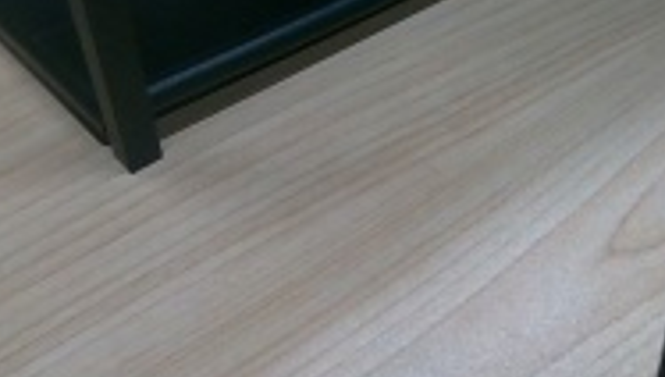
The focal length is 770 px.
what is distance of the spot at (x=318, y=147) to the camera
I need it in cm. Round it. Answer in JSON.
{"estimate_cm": 17}

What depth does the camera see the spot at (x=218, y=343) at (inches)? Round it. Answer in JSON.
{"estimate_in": 5}

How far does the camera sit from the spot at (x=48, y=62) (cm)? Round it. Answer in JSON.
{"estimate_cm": 18}

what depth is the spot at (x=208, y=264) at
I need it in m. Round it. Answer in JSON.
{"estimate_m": 0.14}

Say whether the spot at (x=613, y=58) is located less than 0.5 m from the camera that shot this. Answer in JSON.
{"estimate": true}

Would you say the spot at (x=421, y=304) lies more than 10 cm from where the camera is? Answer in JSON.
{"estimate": true}

